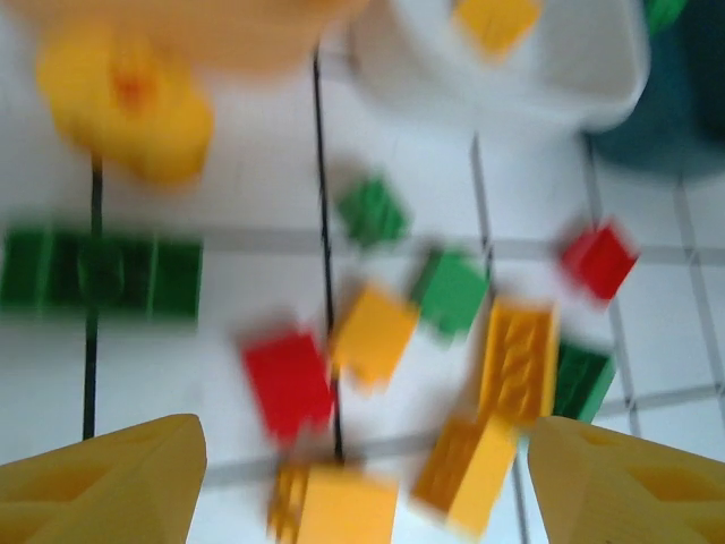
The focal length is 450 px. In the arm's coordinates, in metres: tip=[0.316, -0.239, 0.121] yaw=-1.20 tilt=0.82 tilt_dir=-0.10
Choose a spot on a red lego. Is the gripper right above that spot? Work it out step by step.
Red lego: pixel (289, 384)
Spot straight below the gripper: (259, 413)
Offset right in the picture ≈ 0.012 m
Offset up in the picture ≈ 0.011 m
Picture right, in the arm's axes = (cos(yaw), sin(yaw)) = (cos(-1.20), sin(-1.20)) = (0.362, -0.932)
Picture up, in the arm's axes = (-sin(yaw), cos(yaw)) = (0.932, 0.362)
Move = offset right × picture right + offset up × picture up = 0.012 × (0.362, -0.932) + 0.011 × (0.932, 0.362) = (0.015, -0.007) m
Target = tip + move = (0.316, -0.239) + (0.015, -0.007) = (0.331, -0.246) m
Distance to move = √(0.015² + (-0.007)²) = 0.017 m
Lined up (within 0.02 m)? 0.017 < 0.02, so yes
